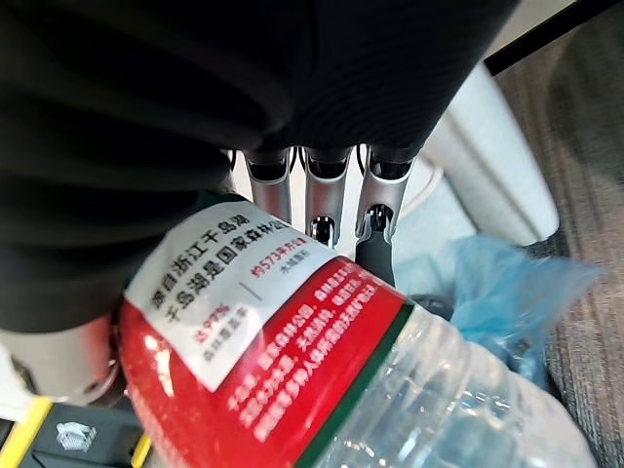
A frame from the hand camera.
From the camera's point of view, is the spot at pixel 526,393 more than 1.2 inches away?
yes
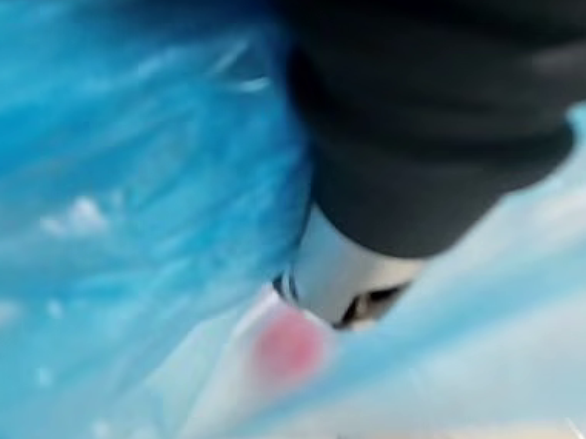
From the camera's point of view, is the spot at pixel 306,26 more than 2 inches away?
yes
